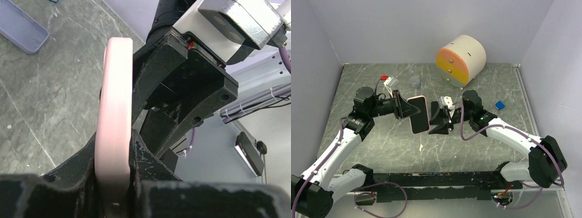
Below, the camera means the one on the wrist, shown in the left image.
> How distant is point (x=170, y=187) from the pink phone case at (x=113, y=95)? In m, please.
0.067 m
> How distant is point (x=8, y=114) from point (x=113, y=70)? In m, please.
0.351 m
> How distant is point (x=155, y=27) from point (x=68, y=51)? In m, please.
0.332 m
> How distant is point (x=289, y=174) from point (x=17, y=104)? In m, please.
1.308 m
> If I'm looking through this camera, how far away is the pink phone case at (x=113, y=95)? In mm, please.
98 mm
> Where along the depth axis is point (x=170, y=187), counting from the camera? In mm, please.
34 mm
